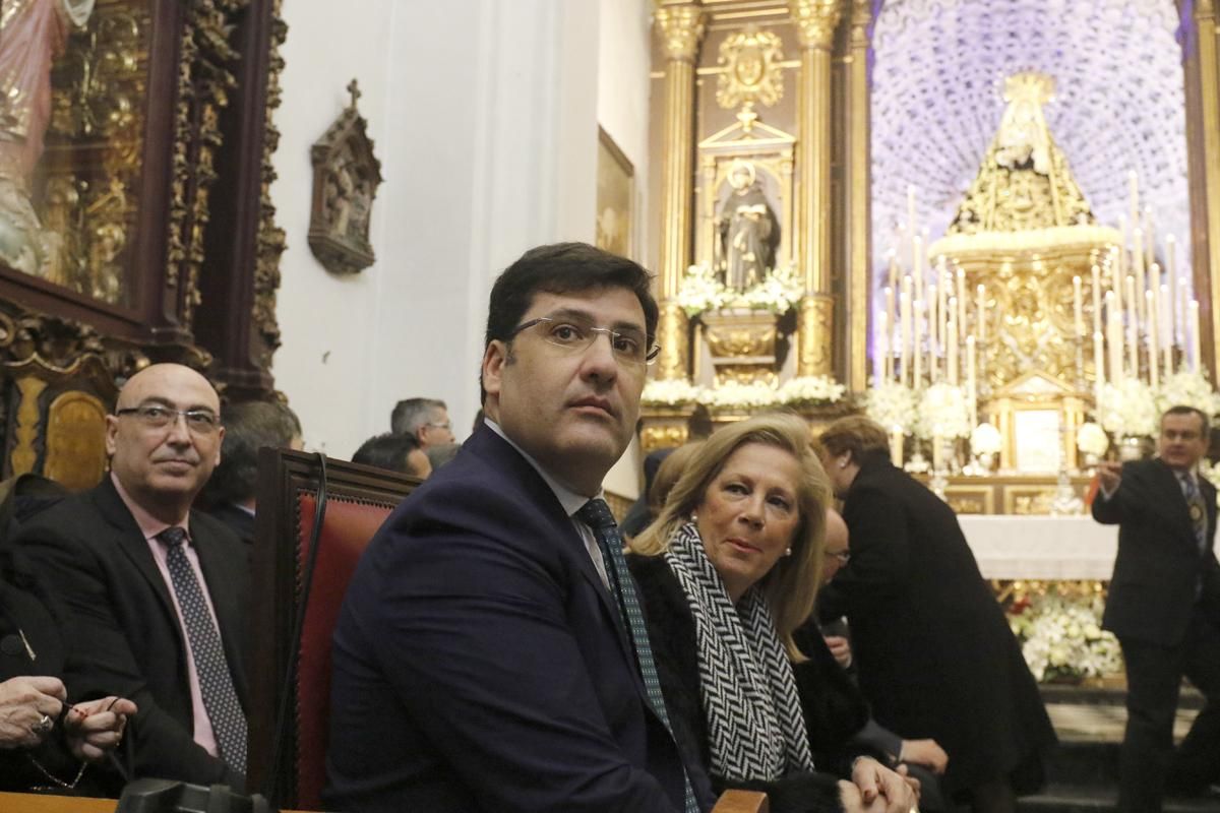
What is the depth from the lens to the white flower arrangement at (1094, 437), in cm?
967.2
